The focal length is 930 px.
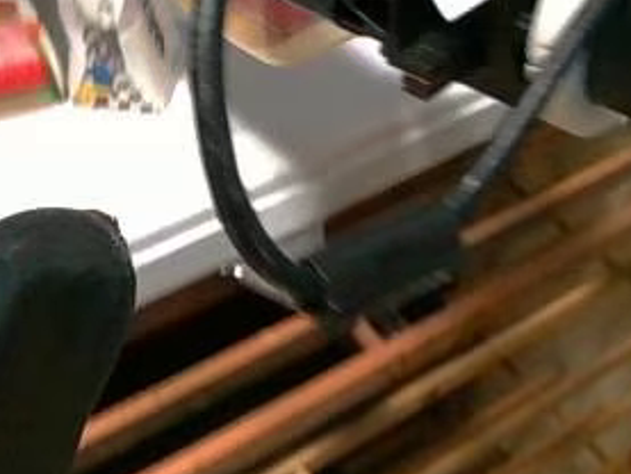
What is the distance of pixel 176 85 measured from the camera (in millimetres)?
400

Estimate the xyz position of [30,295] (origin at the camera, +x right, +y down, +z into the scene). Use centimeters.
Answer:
(-2.3, 0.5, 7.7)

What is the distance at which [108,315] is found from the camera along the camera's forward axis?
95 millimetres

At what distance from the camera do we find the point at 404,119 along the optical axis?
1.273 ft

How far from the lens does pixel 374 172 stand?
386mm

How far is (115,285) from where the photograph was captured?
9.7cm

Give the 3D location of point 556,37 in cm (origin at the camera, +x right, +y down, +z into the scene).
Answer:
(5.0, -4.1, 18.8)

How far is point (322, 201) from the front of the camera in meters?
0.375

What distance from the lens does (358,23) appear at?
230 millimetres

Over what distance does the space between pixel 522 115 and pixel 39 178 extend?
0.737 ft

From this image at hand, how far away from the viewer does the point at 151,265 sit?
0.348m

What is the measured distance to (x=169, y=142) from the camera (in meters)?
0.372

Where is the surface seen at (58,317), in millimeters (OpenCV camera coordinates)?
(-22, 7, 82)
